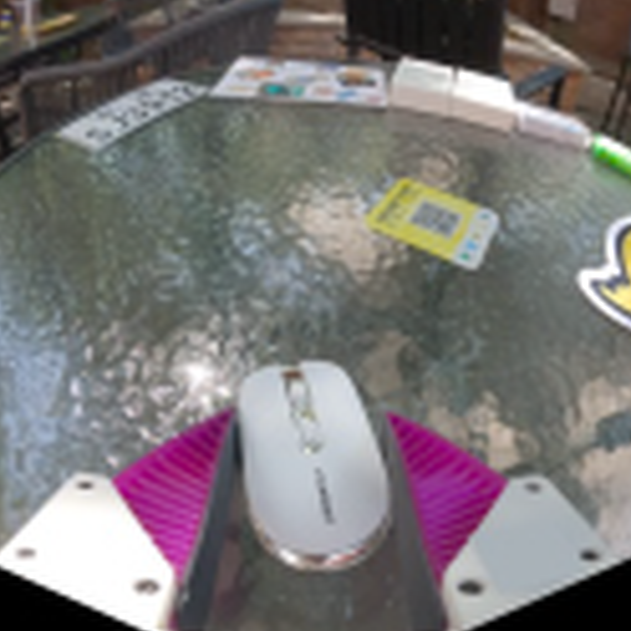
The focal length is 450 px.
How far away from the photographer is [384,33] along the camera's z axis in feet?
3.115

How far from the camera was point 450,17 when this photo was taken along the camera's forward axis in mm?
791

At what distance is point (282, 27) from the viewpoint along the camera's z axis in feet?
6.321

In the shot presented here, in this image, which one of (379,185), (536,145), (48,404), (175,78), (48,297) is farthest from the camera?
(175,78)

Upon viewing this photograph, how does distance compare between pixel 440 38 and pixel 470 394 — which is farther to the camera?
pixel 440 38

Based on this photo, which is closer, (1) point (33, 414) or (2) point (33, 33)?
(1) point (33, 414)

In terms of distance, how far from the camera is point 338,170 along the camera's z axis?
0.364m

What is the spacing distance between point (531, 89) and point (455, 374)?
39.31 inches

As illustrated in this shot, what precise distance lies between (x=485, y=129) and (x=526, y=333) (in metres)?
0.298

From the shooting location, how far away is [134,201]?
1.053 ft

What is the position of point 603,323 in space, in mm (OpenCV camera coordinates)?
(196, 12, 259)

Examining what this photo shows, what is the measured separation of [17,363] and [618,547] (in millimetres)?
337

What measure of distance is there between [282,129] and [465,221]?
0.204 meters

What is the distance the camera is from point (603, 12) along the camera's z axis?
2.928m

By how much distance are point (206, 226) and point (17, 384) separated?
0.554 feet

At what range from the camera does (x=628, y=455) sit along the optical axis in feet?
0.633

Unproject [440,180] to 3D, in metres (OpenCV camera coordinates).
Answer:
(0.109, -0.114, 0.362)

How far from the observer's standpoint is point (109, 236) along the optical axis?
11.45 inches

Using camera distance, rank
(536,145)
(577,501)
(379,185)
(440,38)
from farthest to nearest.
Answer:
(440,38)
(536,145)
(379,185)
(577,501)

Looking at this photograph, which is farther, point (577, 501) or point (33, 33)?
point (33, 33)

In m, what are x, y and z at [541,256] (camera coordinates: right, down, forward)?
(0.170, -0.039, 0.301)

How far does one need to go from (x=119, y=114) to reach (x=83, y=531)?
1.523 feet

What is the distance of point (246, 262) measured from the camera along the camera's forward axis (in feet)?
0.925
